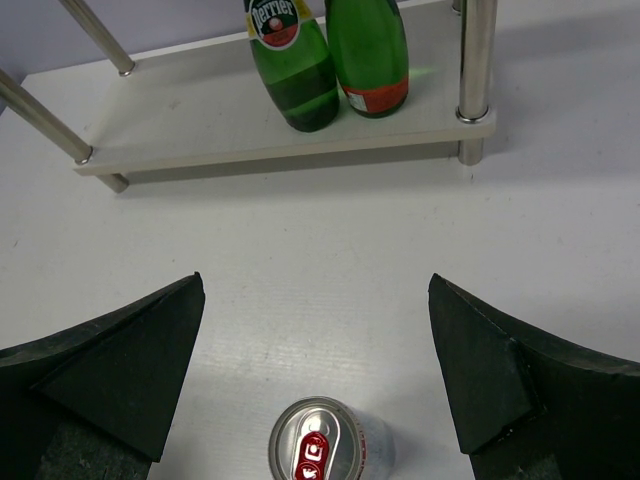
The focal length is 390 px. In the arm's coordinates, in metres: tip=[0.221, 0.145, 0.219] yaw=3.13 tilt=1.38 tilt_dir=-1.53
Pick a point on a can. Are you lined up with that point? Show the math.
Can: pixel (323, 440)
Going straight down, the gripper lands at: (396, 376)
Offset right in the image ≈ -0.021 m
Offset up in the image ≈ -0.050 m
Image right, in the arm's axes = (cos(yaw), sin(yaw)) = (cos(3.13), sin(3.13)) = (-1.000, 0.012)
Image up, in the arm's axes = (-sin(yaw), cos(yaw)) = (-0.012, -1.000)
Move = offset right × image right + offset up × image up = -0.021 × (-1.000, 0.012) + (-0.050) × (-0.012, -1.000) = (0.022, 0.050) m
New position = tip + move = (0.221, 0.145) + (0.022, 0.050) = (0.243, 0.195) m
Distance to move = √(0.022² + 0.050²) = 0.055 m
Lined up (within 0.02 m)? 0.055 ≥ 0.02, so no
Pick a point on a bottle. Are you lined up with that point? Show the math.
Bottle: pixel (290, 50)
Going straight down, the gripper lands at: (396, 376)
Offset right in the image ≈ -0.046 m
Offset up in the image ≈ 0.235 m
Image right, in the arm's axes = (cos(yaw), sin(yaw)) = (cos(3.13), sin(3.13)) = (-1.000, 0.012)
Image up, in the arm's axes = (-sin(yaw), cos(yaw)) = (-0.012, -1.000)
Move = offset right × image right + offset up × image up = -0.046 × (-1.000, 0.012) + 0.235 × (-0.012, -1.000) = (0.043, -0.236) m
New position = tip + move = (0.221, 0.145) + (0.043, -0.236) = (0.264, -0.091) m
Distance to move = √(0.043² + (-0.236)²) = 0.240 m
Lined up (within 0.02 m)? 0.240 ≥ 0.02, so no
